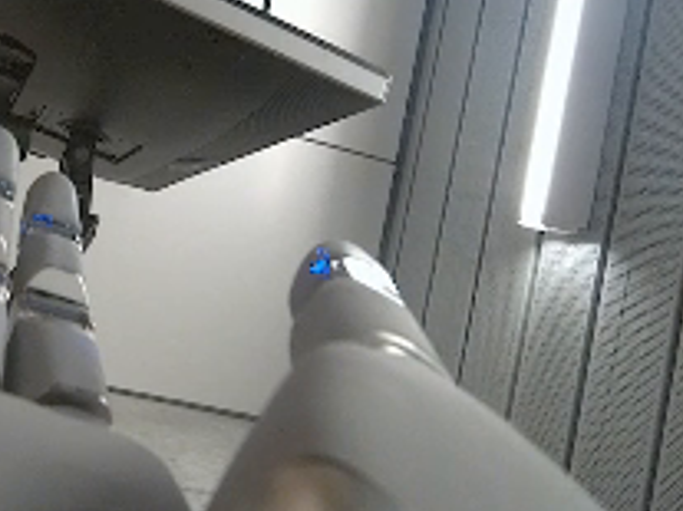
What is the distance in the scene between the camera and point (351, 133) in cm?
257.3

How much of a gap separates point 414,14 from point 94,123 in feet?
7.07

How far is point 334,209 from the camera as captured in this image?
256.0 cm

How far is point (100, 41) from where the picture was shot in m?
0.60

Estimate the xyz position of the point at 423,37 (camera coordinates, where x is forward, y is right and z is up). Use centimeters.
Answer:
(272.2, 25.5, 70.5)

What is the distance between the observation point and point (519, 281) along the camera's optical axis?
2141 mm

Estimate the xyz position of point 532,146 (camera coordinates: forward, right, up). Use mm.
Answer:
(2202, 466, 277)

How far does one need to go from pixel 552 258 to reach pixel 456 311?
331 mm

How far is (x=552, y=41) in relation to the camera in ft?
6.58

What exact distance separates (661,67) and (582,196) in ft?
1.00

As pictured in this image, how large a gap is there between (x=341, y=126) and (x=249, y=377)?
32.73 inches

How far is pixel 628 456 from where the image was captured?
5.945ft

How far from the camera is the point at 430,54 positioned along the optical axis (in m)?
2.67

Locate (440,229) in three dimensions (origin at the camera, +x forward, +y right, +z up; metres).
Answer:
(2.429, 0.263, 0.081)

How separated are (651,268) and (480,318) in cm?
48.1

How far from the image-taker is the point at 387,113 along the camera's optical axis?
2633 millimetres

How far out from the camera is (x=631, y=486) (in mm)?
1794
